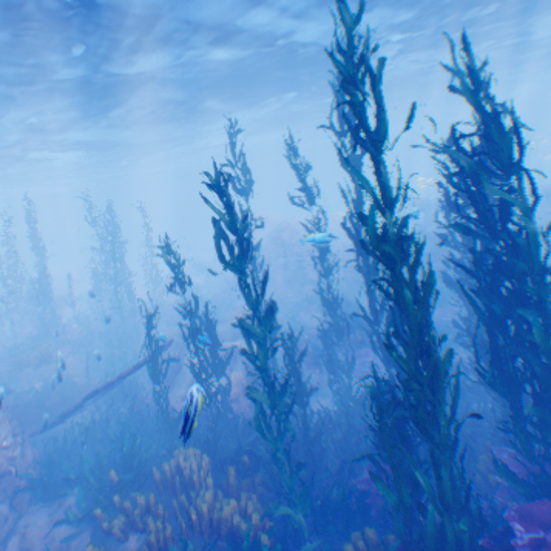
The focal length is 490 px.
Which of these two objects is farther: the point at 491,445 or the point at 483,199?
the point at 491,445

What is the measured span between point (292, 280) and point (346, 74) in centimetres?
2101

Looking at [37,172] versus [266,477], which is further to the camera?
[37,172]

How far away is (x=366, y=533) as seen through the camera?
8622mm

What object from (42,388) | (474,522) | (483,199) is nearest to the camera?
(483,199)

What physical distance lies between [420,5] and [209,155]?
42.6 meters

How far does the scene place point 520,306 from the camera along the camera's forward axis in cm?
794

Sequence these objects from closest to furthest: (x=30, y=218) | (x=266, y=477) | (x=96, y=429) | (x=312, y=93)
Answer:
(x=266, y=477), (x=96, y=429), (x=30, y=218), (x=312, y=93)

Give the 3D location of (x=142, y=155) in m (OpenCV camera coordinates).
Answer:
(-13.40, -12.15, 46.75)

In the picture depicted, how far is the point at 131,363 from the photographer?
2390 cm

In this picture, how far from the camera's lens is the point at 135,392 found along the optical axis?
62.7ft

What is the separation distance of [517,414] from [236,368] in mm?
8421

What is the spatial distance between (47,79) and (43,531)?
51.1 ft

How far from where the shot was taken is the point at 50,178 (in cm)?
4970

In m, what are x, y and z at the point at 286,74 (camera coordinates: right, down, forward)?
(0.54, -11.23, 26.40)

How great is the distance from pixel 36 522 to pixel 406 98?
44.2 metres

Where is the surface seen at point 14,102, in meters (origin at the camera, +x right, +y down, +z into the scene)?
(-11.91, -7.85, 19.96)

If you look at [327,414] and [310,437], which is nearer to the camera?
[310,437]

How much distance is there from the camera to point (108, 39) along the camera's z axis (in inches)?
603

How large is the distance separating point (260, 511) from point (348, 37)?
25.8ft

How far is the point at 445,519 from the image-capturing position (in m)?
7.31

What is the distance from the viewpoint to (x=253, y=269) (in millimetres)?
13253

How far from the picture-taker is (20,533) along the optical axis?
1150 cm
